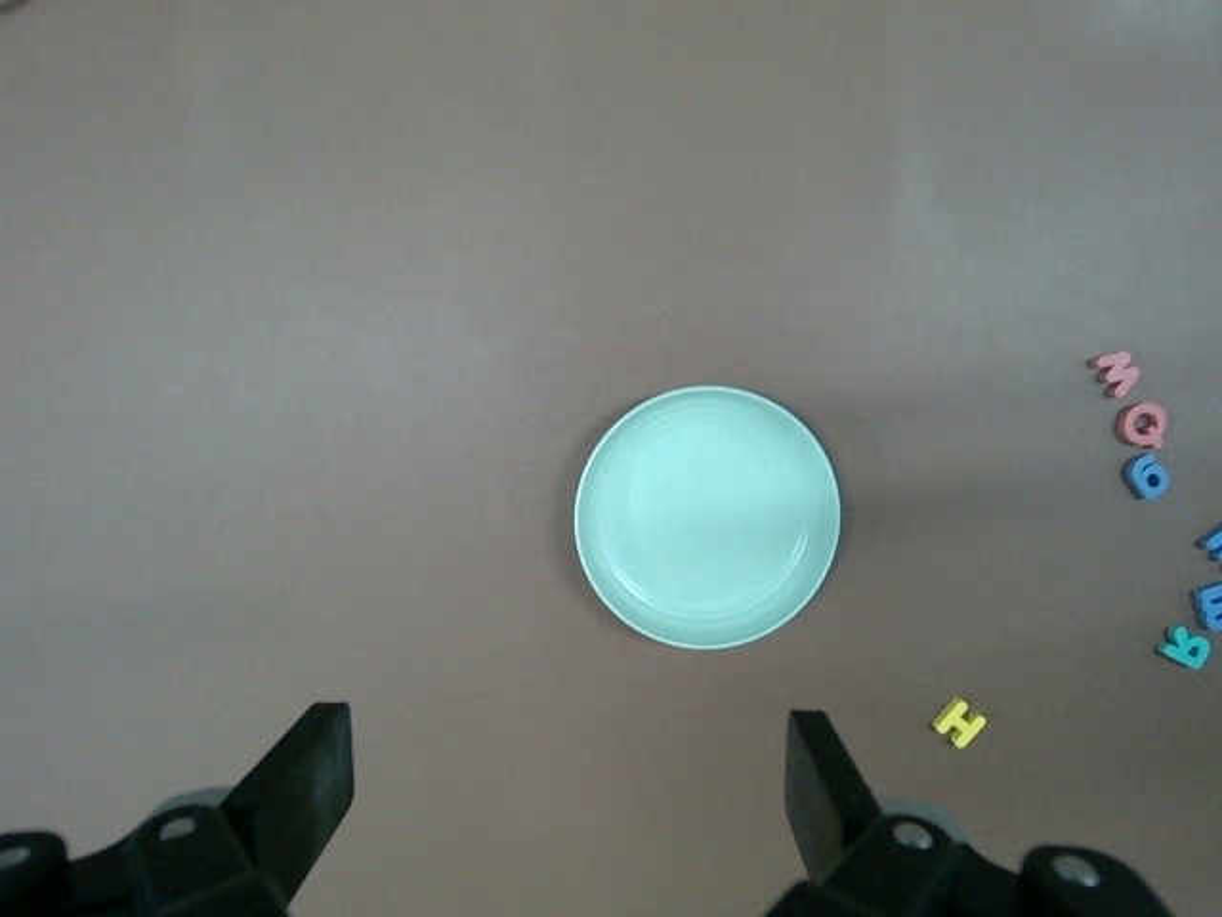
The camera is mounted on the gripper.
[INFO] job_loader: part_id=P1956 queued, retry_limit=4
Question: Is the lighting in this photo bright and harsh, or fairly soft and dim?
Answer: The lighting is fairly soft and dim, with only faint sheens on the surface.

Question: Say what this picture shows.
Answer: A robot gripper's view of a plain surface with a round mint-green plate and some small colourful letter-shaped pieces.

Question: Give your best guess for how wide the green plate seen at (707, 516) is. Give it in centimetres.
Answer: 20.1 centimetres

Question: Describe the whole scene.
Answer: A pale turquoise plate sits on a smooth grey-brown surface, with small pink, blue, teal and yellow character-shaped pieces scattered to its right. Two black gripper fingers reach in from the bottom edge, and the left side of the surface is mostly empty.

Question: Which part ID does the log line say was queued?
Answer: The log line says part P1956 was queued.

